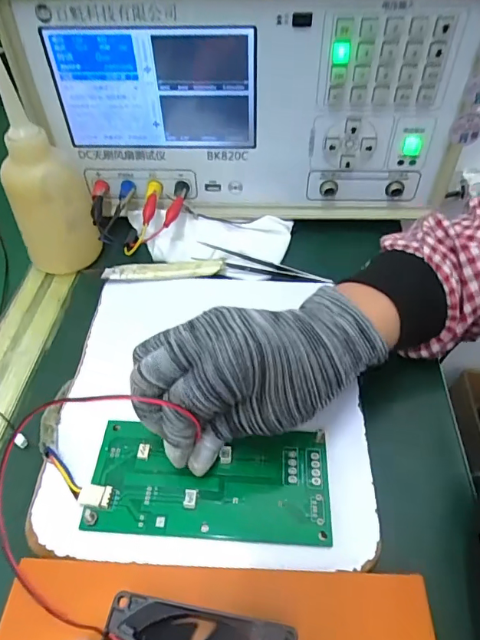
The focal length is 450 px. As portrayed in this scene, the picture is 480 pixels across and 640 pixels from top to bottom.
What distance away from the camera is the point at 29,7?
1.033ft

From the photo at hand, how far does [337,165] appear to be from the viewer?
39.1cm

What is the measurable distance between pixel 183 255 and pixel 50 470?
0.208m

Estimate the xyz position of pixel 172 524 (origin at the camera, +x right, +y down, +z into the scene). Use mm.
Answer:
(-36, 111, 245)

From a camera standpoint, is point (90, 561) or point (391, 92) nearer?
point (90, 561)

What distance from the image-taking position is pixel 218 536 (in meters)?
0.241

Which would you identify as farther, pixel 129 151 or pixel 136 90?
pixel 129 151

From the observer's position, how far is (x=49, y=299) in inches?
15.05

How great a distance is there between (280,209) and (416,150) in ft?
0.409

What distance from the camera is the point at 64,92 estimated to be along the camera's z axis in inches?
14.15

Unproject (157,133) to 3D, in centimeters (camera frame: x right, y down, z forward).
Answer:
(-7.0, -15.7, 38.1)

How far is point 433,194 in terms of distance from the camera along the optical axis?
0.405 m

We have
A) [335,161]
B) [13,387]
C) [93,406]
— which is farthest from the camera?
[335,161]

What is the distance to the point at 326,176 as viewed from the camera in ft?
1.307

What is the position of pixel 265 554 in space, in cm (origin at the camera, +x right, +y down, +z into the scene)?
(1.3, 12.2, 23.5)

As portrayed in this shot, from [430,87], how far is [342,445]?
0.883 feet

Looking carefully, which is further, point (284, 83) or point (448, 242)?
point (284, 83)

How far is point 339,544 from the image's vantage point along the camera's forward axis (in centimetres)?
23.8

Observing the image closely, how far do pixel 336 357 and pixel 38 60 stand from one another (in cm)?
31.3

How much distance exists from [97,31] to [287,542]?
36.1 cm

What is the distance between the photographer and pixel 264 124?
1.280ft

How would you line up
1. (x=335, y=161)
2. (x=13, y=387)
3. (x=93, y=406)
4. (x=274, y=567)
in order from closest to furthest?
(x=274, y=567)
(x=93, y=406)
(x=13, y=387)
(x=335, y=161)

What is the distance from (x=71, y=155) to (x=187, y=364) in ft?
0.884
